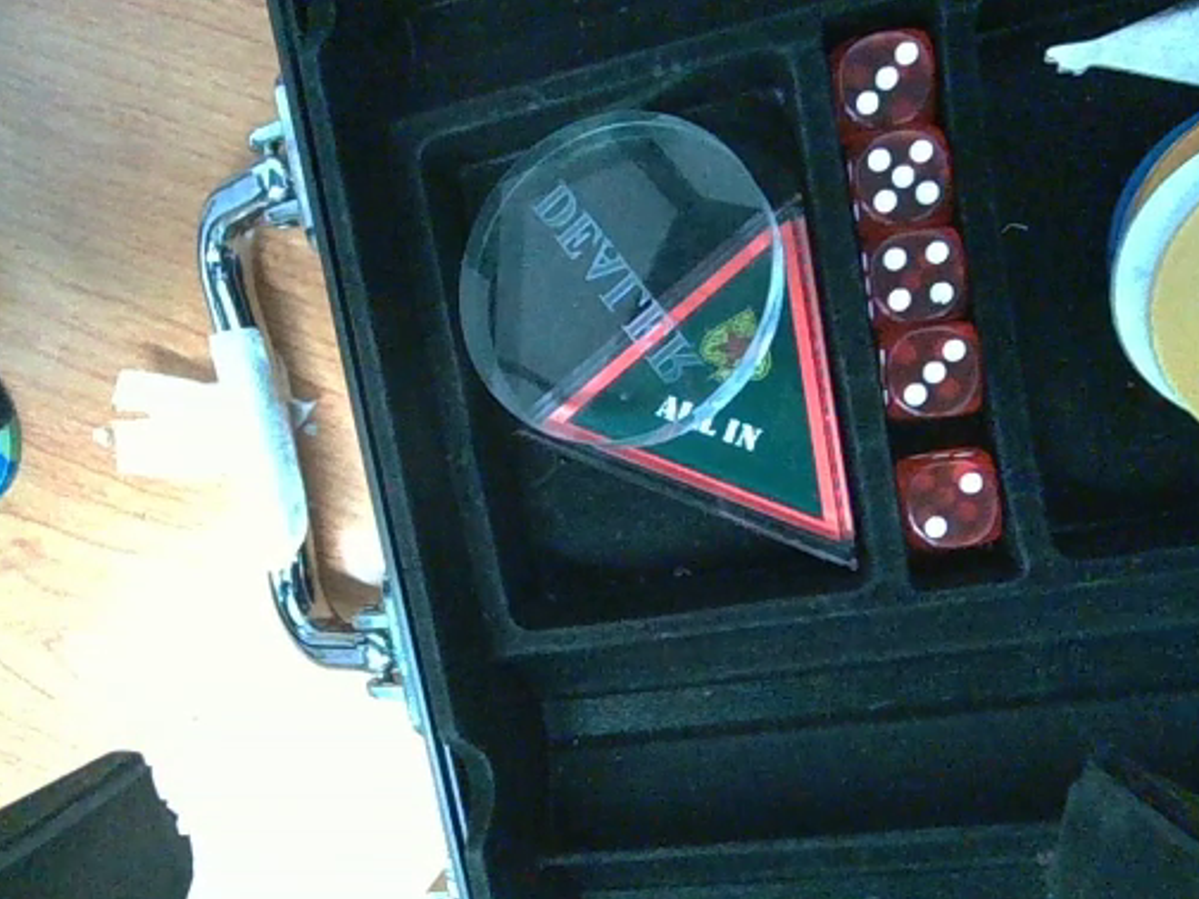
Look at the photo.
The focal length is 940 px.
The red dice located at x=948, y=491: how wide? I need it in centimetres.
1.6 centimetres

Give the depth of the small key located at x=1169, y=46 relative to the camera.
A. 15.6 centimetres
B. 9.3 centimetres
A

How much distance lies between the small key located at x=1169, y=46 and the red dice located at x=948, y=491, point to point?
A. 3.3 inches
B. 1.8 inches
A

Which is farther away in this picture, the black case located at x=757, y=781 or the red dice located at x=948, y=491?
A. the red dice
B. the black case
B

